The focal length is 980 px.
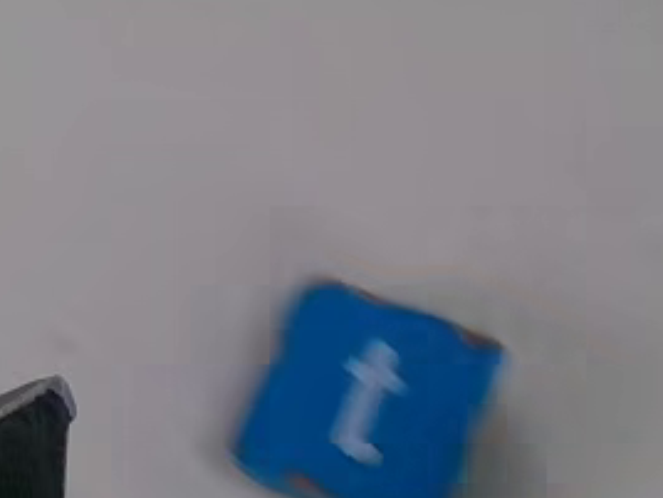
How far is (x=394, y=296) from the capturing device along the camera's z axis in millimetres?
171

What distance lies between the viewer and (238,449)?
0.152m

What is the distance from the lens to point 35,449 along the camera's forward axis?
8.9 centimetres

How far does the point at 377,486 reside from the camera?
0.142m

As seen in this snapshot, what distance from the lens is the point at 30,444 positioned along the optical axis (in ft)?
0.290

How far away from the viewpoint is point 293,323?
0.158 metres

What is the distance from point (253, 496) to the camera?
0.153m

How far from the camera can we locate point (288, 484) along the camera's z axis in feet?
0.475
